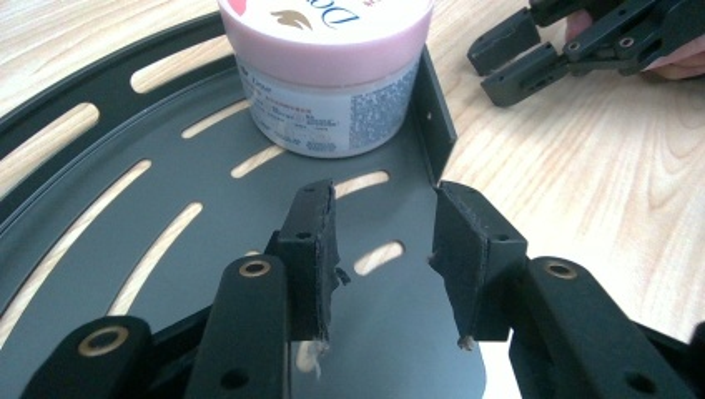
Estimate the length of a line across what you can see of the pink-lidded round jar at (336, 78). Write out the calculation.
Actual span ≈ 8.1 cm
Opposite edges: (241, 78), (414, 78)
Span in pixels = 414 - 241 = 173 px
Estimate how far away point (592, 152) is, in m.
0.207
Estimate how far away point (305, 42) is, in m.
0.133
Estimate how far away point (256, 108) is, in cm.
17.9
